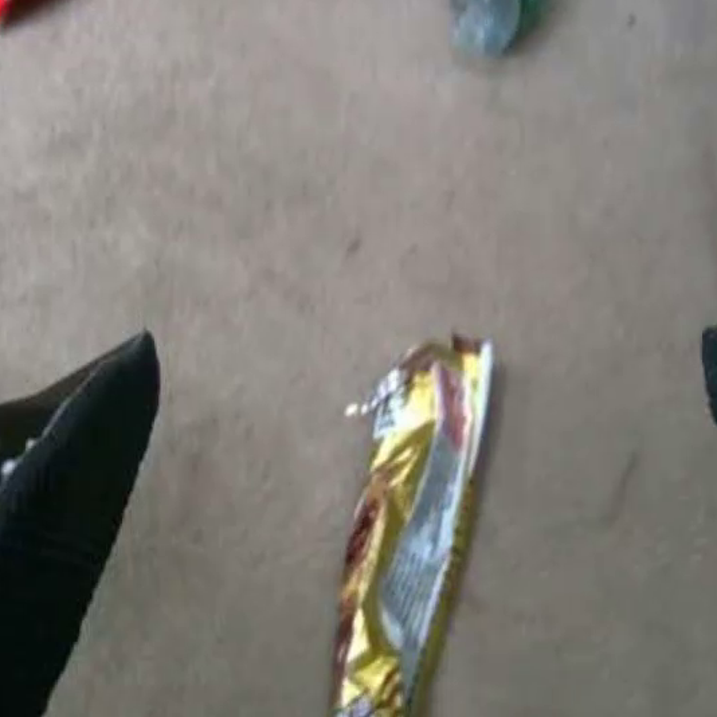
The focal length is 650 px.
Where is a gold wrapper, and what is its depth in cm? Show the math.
Location: (408, 537)
Edges: (346, 550), (459, 565)
Apparent size = sqrt((459 - 346)^2 + (565 - 550)^2) = 114 px
Physical size: about 5.3 cm
Depth = focal length * physical size / apparent size = 650 * 5.3 / 114 = 30.2 cm
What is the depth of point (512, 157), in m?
0.430
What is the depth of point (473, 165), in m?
0.430
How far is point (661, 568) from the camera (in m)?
0.303
